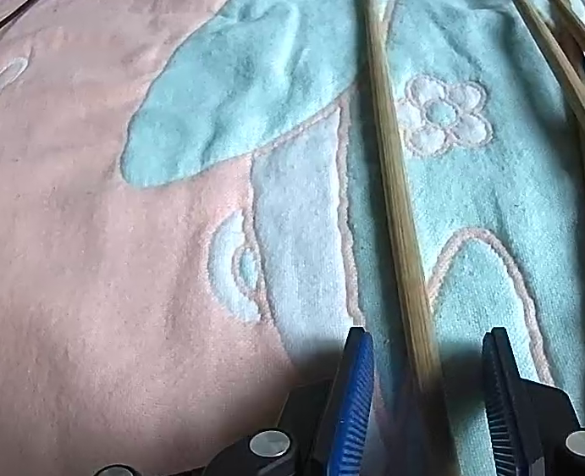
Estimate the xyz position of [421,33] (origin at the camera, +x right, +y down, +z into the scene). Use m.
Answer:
(0.050, -0.085, 0.200)

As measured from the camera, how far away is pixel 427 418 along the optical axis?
118 mm

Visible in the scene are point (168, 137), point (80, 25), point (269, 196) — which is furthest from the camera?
point (80, 25)

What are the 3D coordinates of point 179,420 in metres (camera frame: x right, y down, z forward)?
(-0.032, 0.047, 0.130)

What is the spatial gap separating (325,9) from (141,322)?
0.157 meters

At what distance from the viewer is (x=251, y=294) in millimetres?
149

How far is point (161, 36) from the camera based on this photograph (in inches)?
9.28

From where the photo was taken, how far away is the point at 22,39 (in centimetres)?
27.5

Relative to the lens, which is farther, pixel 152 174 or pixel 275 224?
pixel 152 174

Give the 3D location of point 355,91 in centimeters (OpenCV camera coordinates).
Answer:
(2.2, -5.4, 18.7)

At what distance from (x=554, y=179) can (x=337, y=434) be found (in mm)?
113

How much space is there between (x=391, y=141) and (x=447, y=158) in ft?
0.064

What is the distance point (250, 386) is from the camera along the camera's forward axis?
132 millimetres

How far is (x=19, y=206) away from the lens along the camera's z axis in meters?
0.189

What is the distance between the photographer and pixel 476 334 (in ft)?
0.421

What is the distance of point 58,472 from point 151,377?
41 mm

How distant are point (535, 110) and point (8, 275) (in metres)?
0.198

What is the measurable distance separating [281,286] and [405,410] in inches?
1.93

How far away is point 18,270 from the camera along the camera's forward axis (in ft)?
0.558

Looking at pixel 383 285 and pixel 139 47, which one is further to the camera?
pixel 139 47

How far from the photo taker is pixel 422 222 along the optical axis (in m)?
0.150

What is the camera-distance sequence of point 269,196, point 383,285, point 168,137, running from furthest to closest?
1. point 168,137
2. point 269,196
3. point 383,285

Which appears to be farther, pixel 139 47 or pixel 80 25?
pixel 80 25
